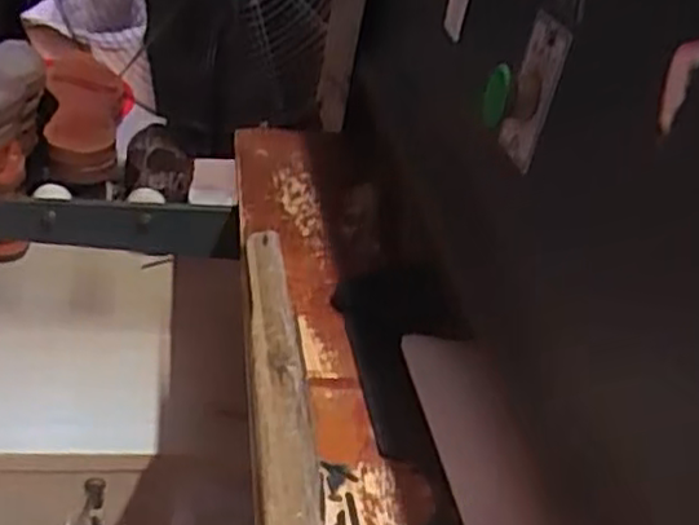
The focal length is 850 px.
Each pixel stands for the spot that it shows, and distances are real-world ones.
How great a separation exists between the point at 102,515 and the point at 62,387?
15.7cm

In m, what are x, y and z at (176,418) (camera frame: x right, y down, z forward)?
(-0.186, 0.166, 0.890)

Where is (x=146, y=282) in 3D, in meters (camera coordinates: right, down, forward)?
(-0.273, 0.026, 1.127)

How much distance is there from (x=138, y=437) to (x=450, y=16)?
49.4 centimetres

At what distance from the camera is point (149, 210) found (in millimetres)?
905

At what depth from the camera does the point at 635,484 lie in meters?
0.642

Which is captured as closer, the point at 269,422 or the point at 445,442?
the point at 269,422

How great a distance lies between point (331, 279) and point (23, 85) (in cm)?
55.8

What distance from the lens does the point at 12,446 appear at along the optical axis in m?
0.812

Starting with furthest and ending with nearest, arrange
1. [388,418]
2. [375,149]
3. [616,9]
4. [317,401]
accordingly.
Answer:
1. [375,149]
2. [388,418]
3. [317,401]
4. [616,9]

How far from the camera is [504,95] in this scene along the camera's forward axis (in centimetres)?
63.6

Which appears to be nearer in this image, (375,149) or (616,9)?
(616,9)

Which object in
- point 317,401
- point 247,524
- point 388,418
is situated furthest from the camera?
point 247,524

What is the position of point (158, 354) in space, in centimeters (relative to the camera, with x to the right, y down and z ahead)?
(-22.2, 10.6, 96.8)

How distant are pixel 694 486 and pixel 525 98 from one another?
292mm

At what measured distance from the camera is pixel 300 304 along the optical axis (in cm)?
76.4

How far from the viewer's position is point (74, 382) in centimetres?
92.8

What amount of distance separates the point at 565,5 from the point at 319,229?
35.1 cm

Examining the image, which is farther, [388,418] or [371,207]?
[371,207]

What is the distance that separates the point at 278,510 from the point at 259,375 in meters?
0.140

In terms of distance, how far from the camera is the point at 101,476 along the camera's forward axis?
847 mm

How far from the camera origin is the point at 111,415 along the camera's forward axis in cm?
87.7

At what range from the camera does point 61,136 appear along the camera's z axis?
1121 mm
